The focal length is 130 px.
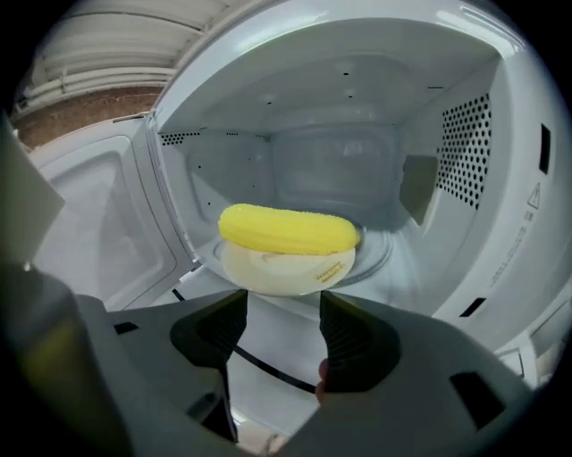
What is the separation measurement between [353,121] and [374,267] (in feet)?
0.880

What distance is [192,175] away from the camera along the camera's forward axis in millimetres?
166

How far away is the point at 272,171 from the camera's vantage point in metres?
0.341

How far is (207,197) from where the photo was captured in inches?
7.82

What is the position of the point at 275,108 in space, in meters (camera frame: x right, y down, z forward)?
(-0.017, -0.199, 0.185)

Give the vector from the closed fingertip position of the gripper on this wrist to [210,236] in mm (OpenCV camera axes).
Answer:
(-116, -35, 97)

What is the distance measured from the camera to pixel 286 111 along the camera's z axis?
7.90 inches

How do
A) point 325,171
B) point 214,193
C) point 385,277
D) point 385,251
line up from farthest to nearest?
point 325,171 → point 214,193 → point 385,251 → point 385,277

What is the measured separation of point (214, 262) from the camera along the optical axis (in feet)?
0.578

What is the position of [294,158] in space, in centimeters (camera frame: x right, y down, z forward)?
(2.1, -16.8, 31.3)

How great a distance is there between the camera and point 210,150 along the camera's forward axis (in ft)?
0.601

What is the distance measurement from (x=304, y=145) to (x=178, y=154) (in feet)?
0.844

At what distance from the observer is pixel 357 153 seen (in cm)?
24.7

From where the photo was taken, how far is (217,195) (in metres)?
0.216

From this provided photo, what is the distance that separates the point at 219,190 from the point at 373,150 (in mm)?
309

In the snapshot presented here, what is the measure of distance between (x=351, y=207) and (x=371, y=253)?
148mm

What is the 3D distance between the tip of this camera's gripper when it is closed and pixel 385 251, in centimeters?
15.4

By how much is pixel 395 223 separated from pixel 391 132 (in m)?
0.181

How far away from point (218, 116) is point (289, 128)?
0.176 metres

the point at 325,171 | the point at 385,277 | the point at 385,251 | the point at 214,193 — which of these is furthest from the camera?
the point at 325,171

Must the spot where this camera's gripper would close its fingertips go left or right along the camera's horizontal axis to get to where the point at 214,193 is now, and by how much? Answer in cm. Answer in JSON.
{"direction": "left", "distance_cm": 11.4}

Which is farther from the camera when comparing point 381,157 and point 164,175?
point 381,157

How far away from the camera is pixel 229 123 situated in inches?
7.03

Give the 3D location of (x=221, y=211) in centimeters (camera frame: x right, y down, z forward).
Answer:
(-11.6, -2.5, 22.6)

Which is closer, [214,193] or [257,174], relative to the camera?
[214,193]

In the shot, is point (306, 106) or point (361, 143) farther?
point (361, 143)
